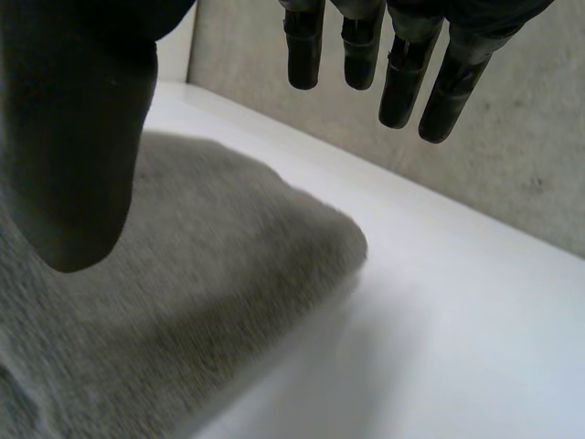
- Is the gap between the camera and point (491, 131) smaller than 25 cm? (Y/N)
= N.
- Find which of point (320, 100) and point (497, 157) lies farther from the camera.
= point (320, 100)
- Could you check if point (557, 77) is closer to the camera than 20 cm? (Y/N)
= N.
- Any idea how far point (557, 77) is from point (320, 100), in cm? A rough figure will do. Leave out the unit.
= 38
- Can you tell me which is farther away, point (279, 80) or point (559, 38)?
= point (279, 80)
